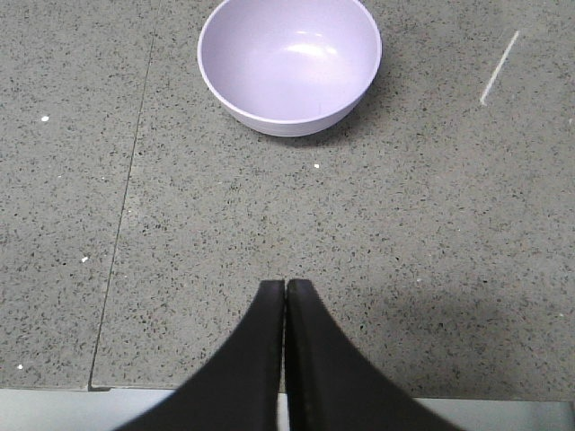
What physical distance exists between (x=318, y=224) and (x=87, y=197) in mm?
179

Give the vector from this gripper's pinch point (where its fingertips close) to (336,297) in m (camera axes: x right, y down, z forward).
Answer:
(0.034, 0.037, 0.189)

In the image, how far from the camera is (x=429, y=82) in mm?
378

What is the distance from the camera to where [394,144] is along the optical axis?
35.5cm

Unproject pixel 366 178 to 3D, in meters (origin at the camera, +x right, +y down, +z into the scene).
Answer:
(0.061, -0.018, 0.345)

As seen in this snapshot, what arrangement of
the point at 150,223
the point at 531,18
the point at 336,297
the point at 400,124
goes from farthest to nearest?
the point at 531,18 → the point at 400,124 → the point at 150,223 → the point at 336,297

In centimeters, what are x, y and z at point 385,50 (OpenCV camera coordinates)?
(8.6, -13.2, 39.1)

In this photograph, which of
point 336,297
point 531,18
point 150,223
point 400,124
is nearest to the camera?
point 336,297

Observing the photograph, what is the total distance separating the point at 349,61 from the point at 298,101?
0.166 ft

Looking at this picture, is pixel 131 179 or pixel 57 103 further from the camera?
pixel 57 103

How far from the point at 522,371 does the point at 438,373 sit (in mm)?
53

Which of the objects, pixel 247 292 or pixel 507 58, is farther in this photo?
pixel 507 58

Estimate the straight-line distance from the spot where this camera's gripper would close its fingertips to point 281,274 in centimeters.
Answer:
19.8

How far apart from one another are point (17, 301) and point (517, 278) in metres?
0.35

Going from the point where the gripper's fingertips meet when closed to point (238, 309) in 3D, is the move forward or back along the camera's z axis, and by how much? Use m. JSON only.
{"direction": "forward", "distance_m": 0.188}

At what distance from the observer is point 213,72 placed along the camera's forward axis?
33.2 cm

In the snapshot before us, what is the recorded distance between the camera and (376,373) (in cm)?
7.6

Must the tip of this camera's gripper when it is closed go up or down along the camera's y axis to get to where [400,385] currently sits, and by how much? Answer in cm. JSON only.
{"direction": "down", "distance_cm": 8.8}

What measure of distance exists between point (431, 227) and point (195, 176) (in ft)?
0.60

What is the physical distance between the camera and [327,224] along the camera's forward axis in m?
0.33

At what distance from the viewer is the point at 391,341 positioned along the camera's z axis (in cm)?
29.7

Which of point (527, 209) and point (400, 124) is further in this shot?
point (400, 124)

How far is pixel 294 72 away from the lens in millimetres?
373

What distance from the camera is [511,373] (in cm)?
28.7

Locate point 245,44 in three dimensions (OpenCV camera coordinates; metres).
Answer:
(-0.034, -0.128, 0.365)

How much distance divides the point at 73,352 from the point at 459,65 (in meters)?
0.37

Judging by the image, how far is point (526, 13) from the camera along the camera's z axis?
15.98 inches
